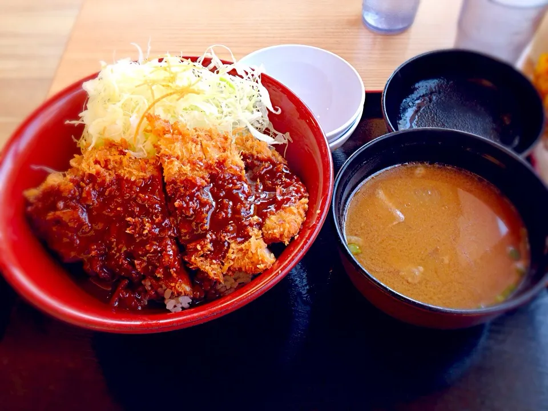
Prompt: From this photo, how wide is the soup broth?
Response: Somewhere near 4 in.

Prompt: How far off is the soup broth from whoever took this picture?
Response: About 10 in.

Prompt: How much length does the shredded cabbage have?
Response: Somewhere around 4 in.

